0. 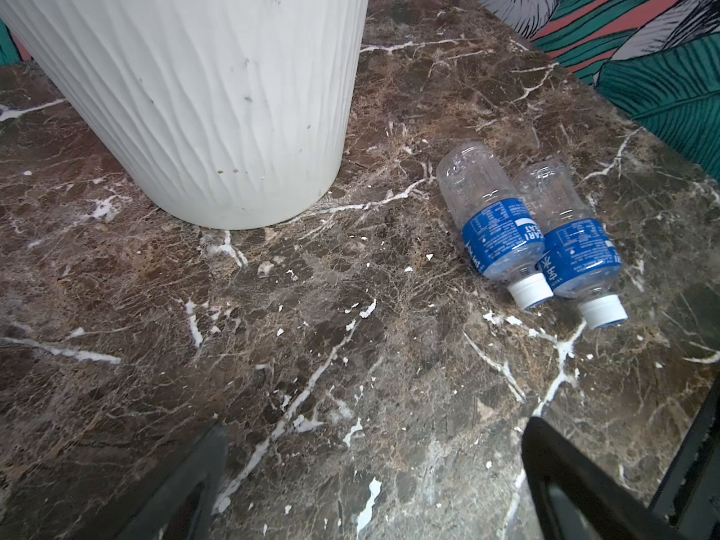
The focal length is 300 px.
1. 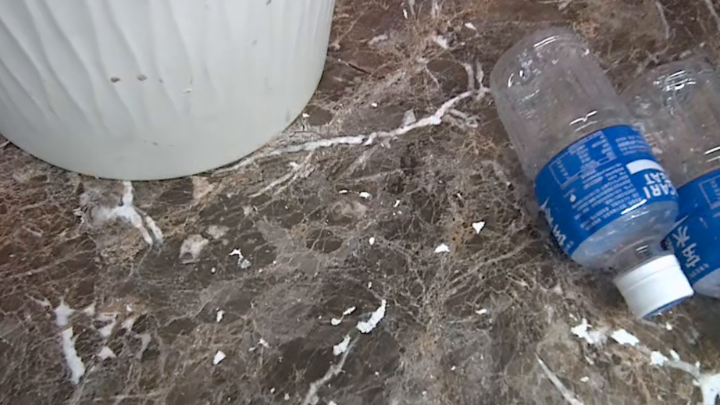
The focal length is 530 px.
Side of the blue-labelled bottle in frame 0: right.
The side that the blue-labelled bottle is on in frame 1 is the right.
